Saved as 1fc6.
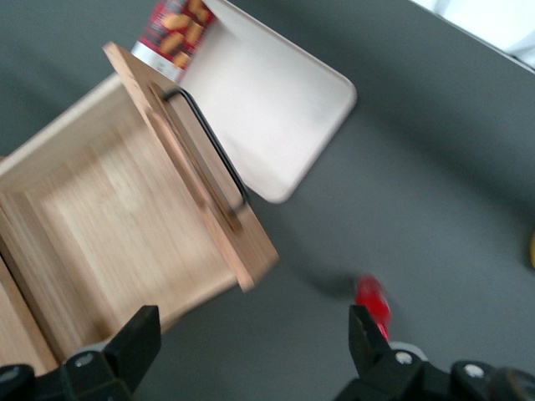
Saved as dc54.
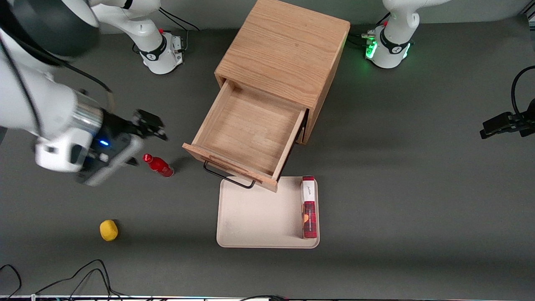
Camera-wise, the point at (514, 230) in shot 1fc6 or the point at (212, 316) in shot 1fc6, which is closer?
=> The point at (514, 230) in shot 1fc6
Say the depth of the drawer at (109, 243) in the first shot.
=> Around 42 centimetres
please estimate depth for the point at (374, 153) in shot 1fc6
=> Around 59 centimetres
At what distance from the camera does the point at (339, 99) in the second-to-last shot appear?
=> Around 60 centimetres
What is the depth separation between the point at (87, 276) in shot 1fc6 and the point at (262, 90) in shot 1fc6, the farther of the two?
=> Around 19 centimetres
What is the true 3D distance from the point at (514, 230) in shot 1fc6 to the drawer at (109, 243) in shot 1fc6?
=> Around 65 centimetres
